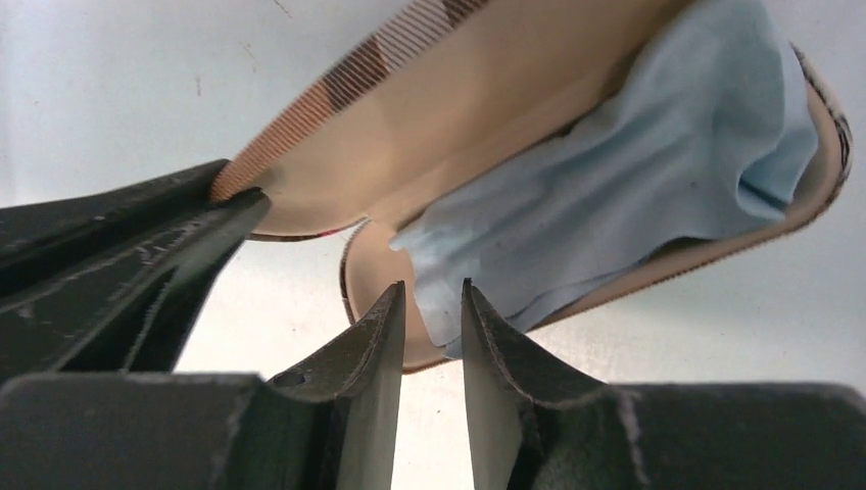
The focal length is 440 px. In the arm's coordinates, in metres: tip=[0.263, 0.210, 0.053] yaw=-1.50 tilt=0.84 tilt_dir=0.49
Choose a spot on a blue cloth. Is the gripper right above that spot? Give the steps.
Blue cloth: pixel (677, 165)
Where the gripper would land: (449, 285)
Offset right in the image ≈ 0.072 m
Offset up in the image ≈ 0.043 m
Image right, in the arm's axes = (cos(yaw), sin(yaw)) = (cos(-1.50), sin(-1.50)) = (0.071, -0.997)
Image up, in the arm's axes = (-sin(yaw), cos(yaw)) = (0.997, 0.071)
Move = offset right · image right + offset up · image up = 0.072 · (0.071, -0.997) + 0.043 · (0.997, 0.071) = (0.048, -0.069) m
Goal = tip + move = (0.263, 0.210) + (0.048, -0.069) = (0.311, 0.141) m
Length of the move = √(0.048² + (-0.069)²) = 0.084 m
Lined up (within 0.02 m)? 0.084 ≥ 0.02, so no
